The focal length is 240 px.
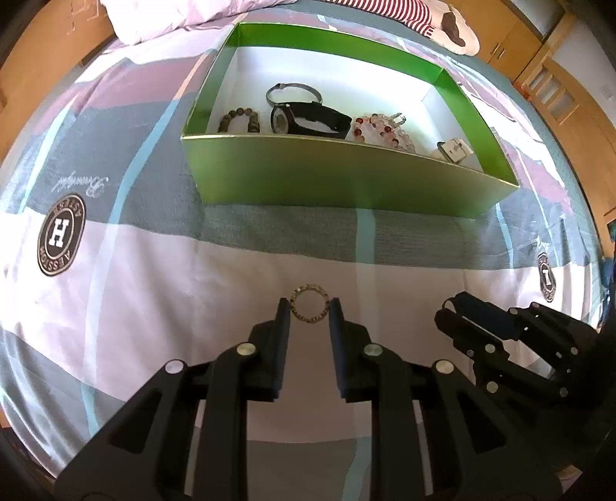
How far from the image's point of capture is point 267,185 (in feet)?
0.47

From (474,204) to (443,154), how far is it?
0.207 feet

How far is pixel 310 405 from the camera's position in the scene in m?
0.13

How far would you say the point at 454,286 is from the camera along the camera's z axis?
0.18 metres

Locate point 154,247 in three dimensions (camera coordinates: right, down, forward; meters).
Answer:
(-0.108, 0.002, 0.142)

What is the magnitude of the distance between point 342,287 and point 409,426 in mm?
118

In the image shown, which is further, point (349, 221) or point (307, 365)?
point (349, 221)

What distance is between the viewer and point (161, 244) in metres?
0.14

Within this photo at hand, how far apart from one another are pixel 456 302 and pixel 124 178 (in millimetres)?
283

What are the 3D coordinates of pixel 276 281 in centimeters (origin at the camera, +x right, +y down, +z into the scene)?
(-2.1, 2.4, 15.2)

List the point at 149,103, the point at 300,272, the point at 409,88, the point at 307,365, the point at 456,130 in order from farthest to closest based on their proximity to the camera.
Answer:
the point at 409,88, the point at 456,130, the point at 149,103, the point at 300,272, the point at 307,365

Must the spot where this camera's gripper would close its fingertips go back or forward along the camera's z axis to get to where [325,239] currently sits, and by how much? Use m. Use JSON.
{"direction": "forward", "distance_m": 0.039}

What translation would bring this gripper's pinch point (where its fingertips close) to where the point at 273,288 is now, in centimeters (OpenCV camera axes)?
(-2.2, -0.7, 2.0)

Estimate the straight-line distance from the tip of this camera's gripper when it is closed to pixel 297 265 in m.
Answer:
0.04

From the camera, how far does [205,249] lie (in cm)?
14.9

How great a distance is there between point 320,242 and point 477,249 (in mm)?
168

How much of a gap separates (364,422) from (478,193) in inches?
7.92

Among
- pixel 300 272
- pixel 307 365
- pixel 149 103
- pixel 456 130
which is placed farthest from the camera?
pixel 456 130

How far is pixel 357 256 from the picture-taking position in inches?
6.68

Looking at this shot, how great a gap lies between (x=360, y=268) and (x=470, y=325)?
8.8 centimetres

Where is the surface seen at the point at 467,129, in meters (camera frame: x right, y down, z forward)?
(0.186, -0.135, 0.206)

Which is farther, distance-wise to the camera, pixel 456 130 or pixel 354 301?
pixel 456 130

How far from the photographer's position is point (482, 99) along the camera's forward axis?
390mm

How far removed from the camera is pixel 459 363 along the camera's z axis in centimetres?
15.5

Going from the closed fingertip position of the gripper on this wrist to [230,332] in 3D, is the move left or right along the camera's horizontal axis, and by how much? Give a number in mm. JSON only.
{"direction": "left", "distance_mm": 48}

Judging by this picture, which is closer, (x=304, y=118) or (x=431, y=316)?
(x=431, y=316)

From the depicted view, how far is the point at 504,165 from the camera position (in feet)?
0.54
